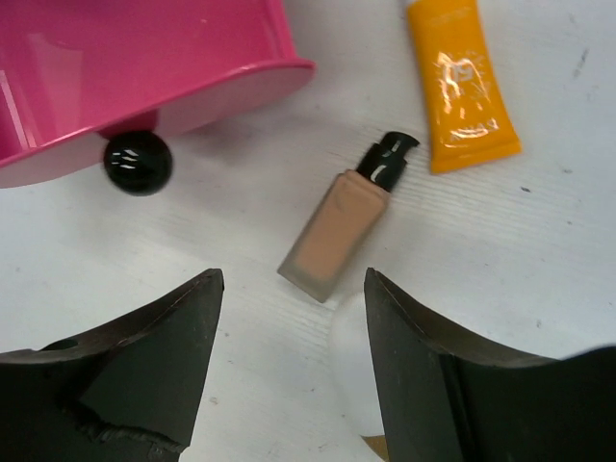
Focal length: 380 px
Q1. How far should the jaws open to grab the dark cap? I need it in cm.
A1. About 2.0 centimetres

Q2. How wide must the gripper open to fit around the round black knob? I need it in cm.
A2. About 2.8 centimetres

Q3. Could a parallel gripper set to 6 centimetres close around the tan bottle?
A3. Yes

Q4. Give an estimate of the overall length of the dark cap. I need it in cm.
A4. About 3.0 centimetres

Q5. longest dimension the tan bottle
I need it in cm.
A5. About 9.7 centimetres

